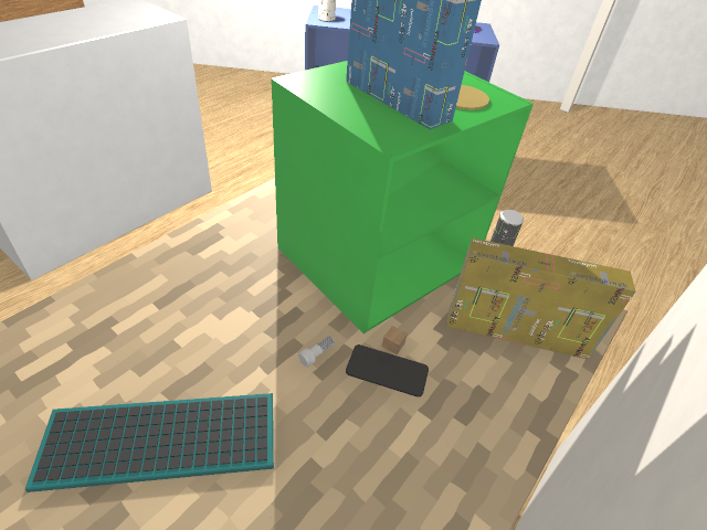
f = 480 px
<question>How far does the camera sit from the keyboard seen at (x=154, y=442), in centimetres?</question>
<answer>76.0 cm</answer>
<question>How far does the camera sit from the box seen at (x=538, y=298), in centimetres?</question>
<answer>89.5 cm</answer>
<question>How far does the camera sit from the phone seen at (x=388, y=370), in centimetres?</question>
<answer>90.4 cm</answer>
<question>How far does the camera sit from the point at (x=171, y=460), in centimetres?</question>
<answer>74.1 cm</answer>
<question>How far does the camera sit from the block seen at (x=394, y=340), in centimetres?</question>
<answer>92.3 cm</answer>
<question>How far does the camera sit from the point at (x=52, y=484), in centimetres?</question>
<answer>70.6 cm</answer>
